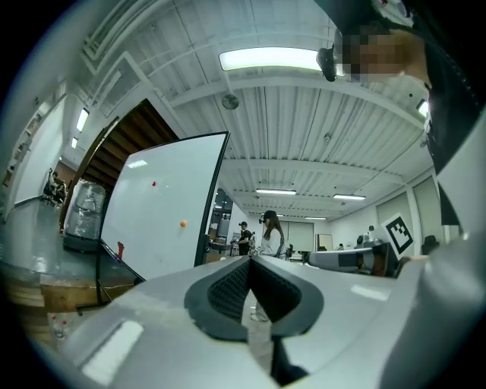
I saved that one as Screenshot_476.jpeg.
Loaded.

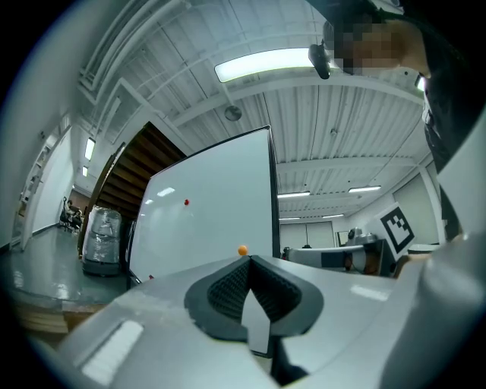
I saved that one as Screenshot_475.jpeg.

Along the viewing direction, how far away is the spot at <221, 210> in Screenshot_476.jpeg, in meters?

4.54 metres or so.

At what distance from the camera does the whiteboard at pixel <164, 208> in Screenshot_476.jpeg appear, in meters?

0.51 metres from the camera.

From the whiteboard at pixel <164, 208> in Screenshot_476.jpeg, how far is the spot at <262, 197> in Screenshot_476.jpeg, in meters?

Roughly 3.79 metres in a straight line.

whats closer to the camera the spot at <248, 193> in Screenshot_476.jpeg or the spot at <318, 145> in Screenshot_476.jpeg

Closer: the spot at <318, 145> in Screenshot_476.jpeg

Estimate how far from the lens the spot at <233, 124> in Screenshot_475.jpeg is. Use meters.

The camera is 1.63 metres from the spot at <233, 124> in Screenshot_475.jpeg.

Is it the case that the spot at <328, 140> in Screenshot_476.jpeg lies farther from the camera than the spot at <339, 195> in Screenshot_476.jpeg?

No.

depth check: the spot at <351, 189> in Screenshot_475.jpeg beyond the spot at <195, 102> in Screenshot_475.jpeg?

Yes.

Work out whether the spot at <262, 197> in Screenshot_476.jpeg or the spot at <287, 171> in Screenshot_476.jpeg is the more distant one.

Probably the spot at <262, 197> in Screenshot_476.jpeg.

